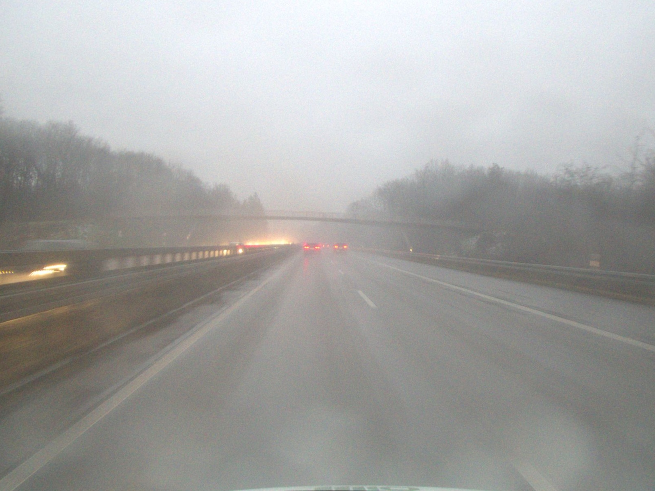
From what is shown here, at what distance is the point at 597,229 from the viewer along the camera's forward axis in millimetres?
23199

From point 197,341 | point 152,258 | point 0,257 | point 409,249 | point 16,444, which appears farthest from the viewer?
point 409,249

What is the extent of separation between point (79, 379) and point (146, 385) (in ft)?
2.60

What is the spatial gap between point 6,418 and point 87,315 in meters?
5.64

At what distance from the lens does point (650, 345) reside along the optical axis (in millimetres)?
10452

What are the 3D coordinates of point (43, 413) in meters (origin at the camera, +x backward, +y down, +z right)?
(-6.00, 1.45, -2.56)

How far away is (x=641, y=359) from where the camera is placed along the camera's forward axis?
917 cm

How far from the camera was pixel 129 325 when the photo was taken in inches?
433

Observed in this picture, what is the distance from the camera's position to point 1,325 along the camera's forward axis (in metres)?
8.84

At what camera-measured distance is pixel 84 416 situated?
225 inches

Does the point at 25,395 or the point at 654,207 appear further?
the point at 654,207

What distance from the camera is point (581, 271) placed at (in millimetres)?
23386

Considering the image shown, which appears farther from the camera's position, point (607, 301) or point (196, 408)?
point (607, 301)

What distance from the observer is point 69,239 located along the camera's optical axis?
18.9m

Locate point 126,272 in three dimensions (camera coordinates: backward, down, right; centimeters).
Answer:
(-1458, 57, -441)

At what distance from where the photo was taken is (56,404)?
21.2 ft

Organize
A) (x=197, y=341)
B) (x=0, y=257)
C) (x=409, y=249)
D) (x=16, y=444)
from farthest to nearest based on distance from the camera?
(x=409, y=249)
(x=197, y=341)
(x=0, y=257)
(x=16, y=444)

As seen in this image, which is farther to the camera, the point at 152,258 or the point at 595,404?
the point at 152,258

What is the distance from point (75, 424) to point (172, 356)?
3.34 meters

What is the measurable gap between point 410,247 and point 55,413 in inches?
2447

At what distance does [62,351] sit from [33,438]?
3070 mm

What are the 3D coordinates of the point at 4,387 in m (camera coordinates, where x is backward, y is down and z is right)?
(-6.38, 1.30, -3.10)

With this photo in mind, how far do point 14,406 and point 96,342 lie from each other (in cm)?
280
